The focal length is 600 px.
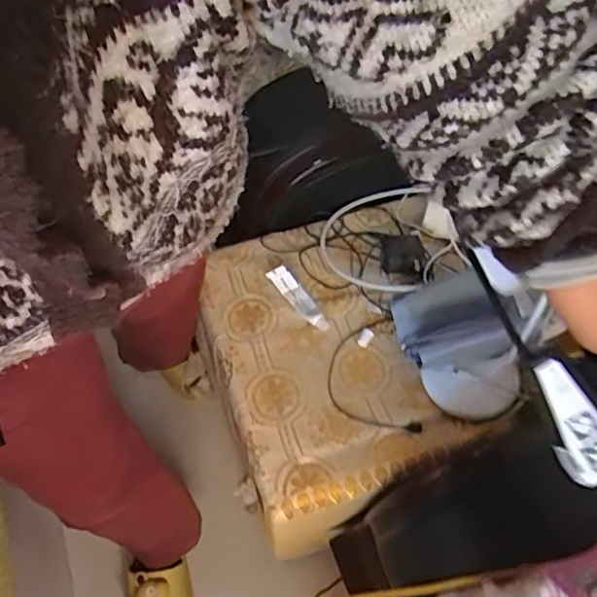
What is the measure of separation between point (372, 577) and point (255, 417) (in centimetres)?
25.7

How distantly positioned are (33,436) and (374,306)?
44.2cm

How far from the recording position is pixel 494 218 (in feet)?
0.917

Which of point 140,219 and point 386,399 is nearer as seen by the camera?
point 140,219

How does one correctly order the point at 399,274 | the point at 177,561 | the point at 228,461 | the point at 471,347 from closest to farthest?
the point at 471,347 → the point at 399,274 → the point at 177,561 → the point at 228,461

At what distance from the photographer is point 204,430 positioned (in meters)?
1.197

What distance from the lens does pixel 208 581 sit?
108.2cm

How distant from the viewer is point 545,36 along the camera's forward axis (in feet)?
0.727

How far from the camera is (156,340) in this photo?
3.198ft

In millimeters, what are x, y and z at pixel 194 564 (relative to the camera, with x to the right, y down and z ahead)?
(-188, 482, 1094)

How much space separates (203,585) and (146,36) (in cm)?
106.4

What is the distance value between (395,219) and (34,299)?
68.1cm

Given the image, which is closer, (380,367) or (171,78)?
(171,78)

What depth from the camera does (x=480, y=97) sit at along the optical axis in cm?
23.0

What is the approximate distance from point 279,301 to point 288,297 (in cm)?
1.4

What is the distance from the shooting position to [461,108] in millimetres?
235

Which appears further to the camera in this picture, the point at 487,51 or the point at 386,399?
the point at 386,399

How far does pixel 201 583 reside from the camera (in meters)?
1.081

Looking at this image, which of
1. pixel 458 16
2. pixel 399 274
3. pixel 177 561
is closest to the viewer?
pixel 458 16

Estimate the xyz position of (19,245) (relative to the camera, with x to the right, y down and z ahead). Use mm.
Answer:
(-84, -16, 181)

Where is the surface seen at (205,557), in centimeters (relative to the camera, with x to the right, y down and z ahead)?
(-16.9, 47.2, 110.0)

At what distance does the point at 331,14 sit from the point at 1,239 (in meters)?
0.138

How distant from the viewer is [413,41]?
22.1 cm
